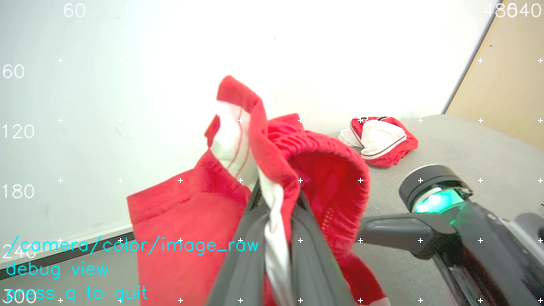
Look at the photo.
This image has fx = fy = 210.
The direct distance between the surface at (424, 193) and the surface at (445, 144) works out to 669 mm.
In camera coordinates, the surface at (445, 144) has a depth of 641 mm.
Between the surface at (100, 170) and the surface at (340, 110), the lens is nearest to the surface at (100, 170).
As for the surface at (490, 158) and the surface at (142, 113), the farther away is the surface at (490, 158).
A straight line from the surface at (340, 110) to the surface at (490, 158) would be 503 mm long.
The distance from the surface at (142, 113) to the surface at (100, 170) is 187 mm.
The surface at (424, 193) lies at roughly 144 mm from the camera.
